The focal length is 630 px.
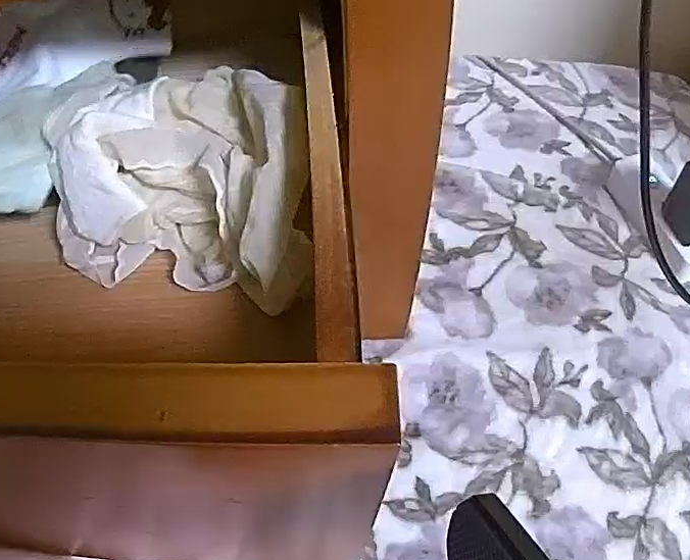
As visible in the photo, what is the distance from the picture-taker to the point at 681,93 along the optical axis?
2.065 ft

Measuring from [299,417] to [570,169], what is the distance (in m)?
0.492

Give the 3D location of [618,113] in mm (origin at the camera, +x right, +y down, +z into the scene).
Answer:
(293, -170, 598)

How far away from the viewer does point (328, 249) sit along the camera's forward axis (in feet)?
0.632

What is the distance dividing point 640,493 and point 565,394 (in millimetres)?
89

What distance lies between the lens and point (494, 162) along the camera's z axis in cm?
54.4

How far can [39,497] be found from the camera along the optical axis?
0.155m

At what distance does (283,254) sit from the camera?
226 mm

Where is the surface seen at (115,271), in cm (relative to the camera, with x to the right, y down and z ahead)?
(-9.9, -0.4, 25.9)

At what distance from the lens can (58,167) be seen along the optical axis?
0.245 metres

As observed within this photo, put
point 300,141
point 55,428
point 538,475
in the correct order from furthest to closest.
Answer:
point 538,475 > point 300,141 > point 55,428

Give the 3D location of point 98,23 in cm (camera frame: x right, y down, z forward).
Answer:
(-13.1, -14.7, 31.2)

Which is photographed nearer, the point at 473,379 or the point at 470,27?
the point at 473,379

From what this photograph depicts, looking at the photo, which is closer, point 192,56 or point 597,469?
point 192,56

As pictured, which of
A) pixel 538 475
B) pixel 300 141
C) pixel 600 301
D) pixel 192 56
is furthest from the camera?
pixel 600 301

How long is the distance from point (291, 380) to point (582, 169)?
49.3cm

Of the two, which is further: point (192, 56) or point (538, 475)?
point (538, 475)

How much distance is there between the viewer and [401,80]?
271 millimetres

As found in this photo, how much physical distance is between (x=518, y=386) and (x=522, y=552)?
1.110 feet

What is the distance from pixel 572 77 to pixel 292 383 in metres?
0.616

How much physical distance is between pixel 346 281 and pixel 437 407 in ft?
0.808

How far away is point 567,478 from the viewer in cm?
38.2

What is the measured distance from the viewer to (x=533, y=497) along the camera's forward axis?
0.374 metres
